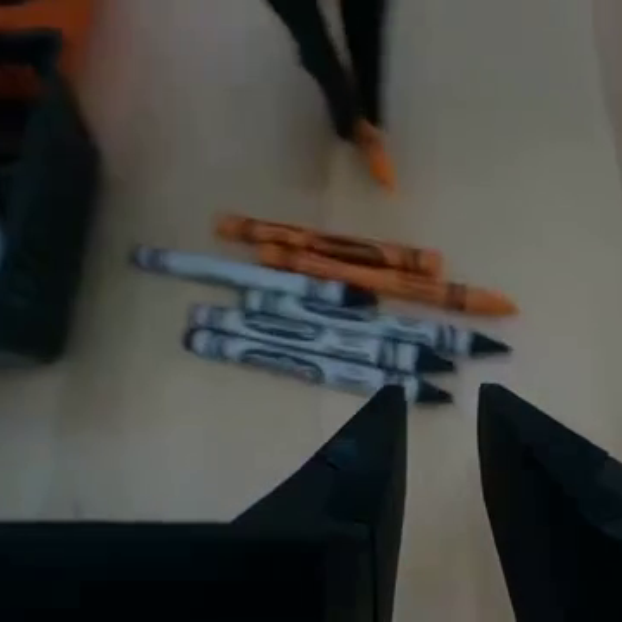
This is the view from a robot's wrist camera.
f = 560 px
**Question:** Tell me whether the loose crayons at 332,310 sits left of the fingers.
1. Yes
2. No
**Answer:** 1

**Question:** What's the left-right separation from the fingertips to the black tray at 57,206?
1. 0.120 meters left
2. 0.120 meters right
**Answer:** 1

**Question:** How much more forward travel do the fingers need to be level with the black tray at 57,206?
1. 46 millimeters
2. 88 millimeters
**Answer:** 2

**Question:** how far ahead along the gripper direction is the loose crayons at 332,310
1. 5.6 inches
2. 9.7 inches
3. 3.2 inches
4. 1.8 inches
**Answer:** 3

